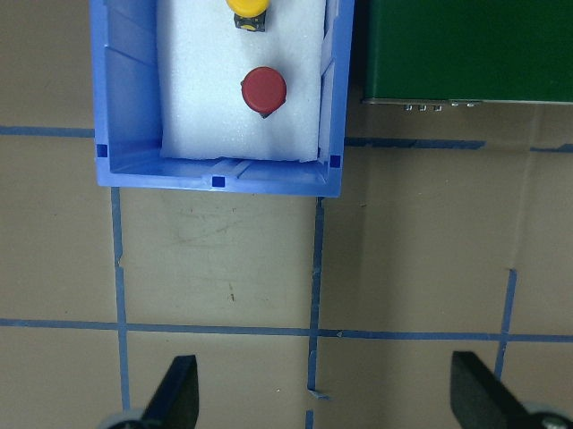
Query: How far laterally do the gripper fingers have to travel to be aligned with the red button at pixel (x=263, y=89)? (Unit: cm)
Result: Left 3.5 centimeters
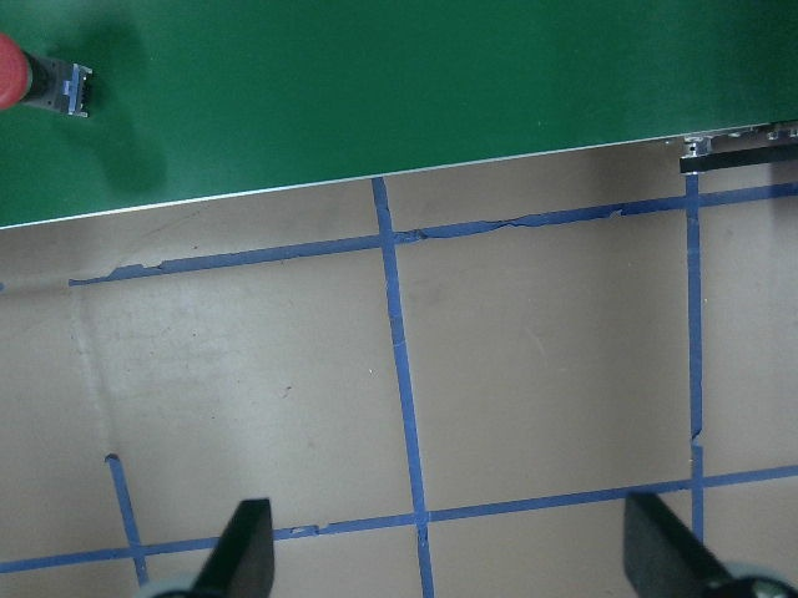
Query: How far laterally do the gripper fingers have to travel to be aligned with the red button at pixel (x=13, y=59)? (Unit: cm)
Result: Left 21.0 centimeters
